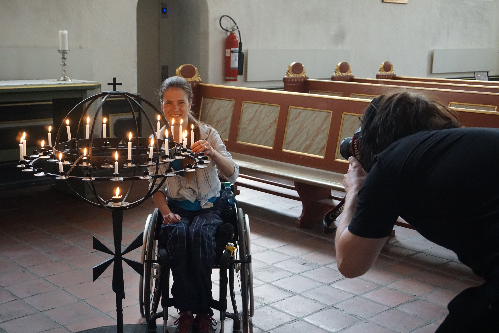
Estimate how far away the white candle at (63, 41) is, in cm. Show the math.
Opposite edges: (62, 30), (64, 50)
Actual size ≈ 18.6 cm
Apparent size = √((64 − 62)² + (50 − 30)²) = 20 px
Focal length ≈ 670 px
Depth = focal length × actual size ÷ apparent size = 670 × 18.6 ÷ 20 = 623.1 cm
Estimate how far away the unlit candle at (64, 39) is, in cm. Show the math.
Opposite edges: (62, 30), (63, 50)
Actual size ≈ 18.5 cm
Apparent size = √((63 − 62)² + (50 − 30)²) = 20 px
Depth = focal length × actual size ÷ apparent size = 670 × 18.5 ÷ 20 = 619.8 cm
